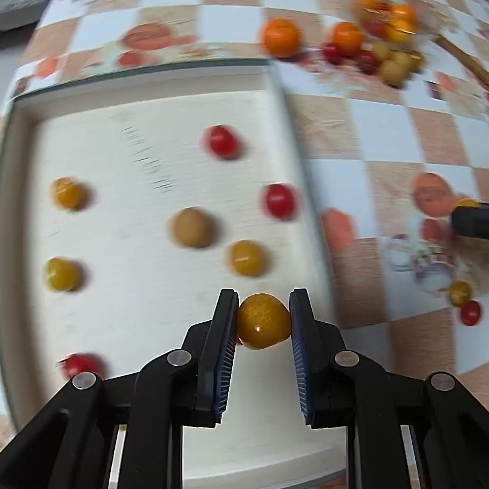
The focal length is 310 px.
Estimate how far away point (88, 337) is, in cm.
16.7
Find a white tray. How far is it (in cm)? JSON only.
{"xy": [127, 132], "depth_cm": 21.2}
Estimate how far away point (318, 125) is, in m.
0.245
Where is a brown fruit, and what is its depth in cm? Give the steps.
Position in the image: (191, 224)
Edges: (193, 207), (193, 247)
Apparent span = 247 - 207 = 40 px
Physical span: about 2.4 cm
Distance = focal length * physical span / apparent span = 310 * 2.4 / 40 = 18.6 cm
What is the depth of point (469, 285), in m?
0.208
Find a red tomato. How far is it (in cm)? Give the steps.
Position in the image: (279, 199)
Edges: (279, 183), (279, 218)
Apparent span = 218 - 183 = 35 px
Physical span: about 2.2 cm
Distance = focal length * physical span / apparent span = 310 * 2.2 / 35 = 19.5 cm
